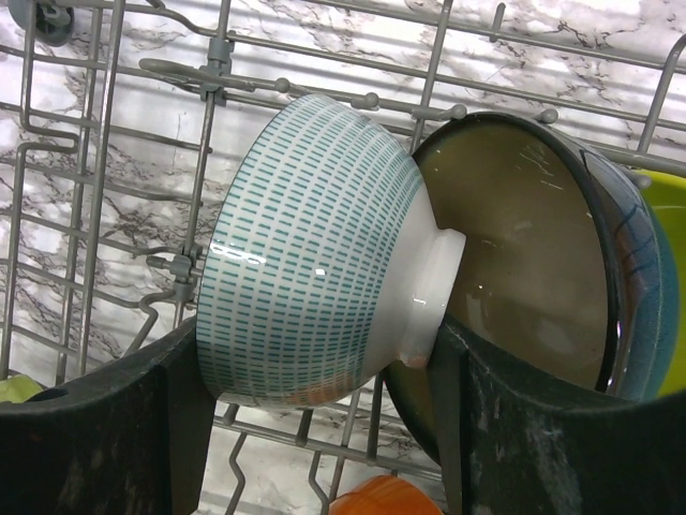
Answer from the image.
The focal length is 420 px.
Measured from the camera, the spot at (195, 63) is 10.1 in away.
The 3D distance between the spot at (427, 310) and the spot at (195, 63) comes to 8.7 in.
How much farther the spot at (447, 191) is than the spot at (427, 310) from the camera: 1.6 in.
